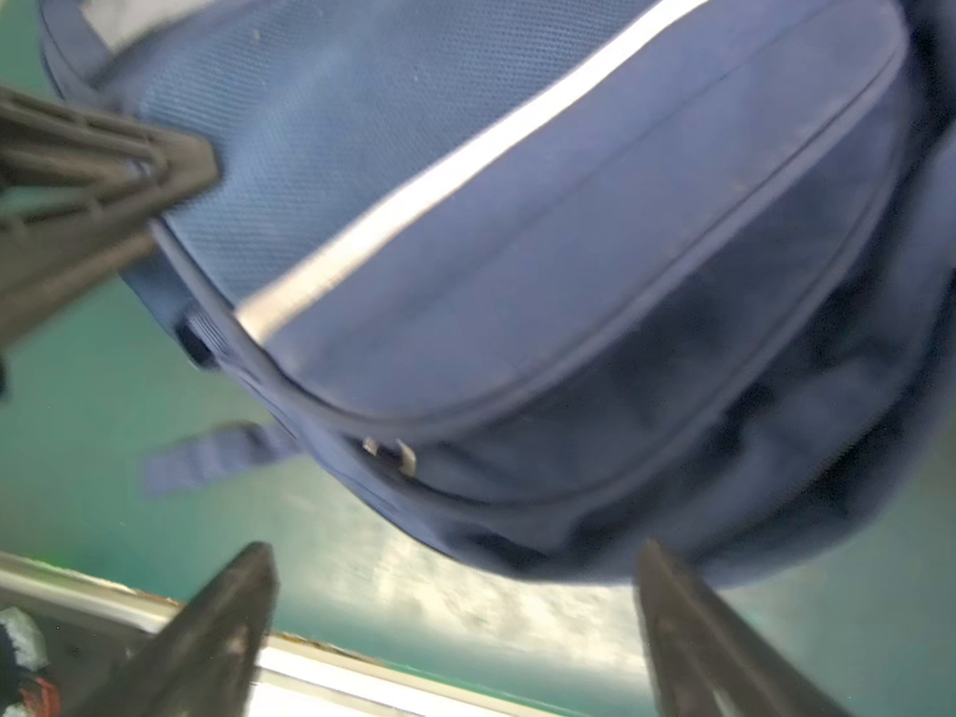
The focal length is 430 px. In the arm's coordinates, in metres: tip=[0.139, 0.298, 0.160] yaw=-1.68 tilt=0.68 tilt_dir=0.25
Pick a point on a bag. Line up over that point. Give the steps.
Bag: at (561, 261)
Spot straight below the gripper: (515, 461)
Gap right in the image ≈ 0.028 m
Gap up in the image ≈ 0.065 m
Image right, in the arm's axes = (cos(yaw), sin(yaw)) = (cos(-1.68), sin(-1.68)) = (-0.109, -0.994)
Image up, in the arm's axes = (-sin(yaw), cos(yaw)) = (0.994, -0.109)
Move = gap right * image right + gap up * image up = 0.028 * (-0.109, -0.994) + 0.065 * (0.994, -0.109) = (0.062, -0.035) m
Goal = tip + move = (0.139, 0.298) + (0.062, -0.035) = (0.201, 0.263) m
Distance to move = sqrt(0.062^2 + (-0.035)^2) = 0.071 m
Lined up already (within 0.02 m)? 0.071 >= 0.02, so no
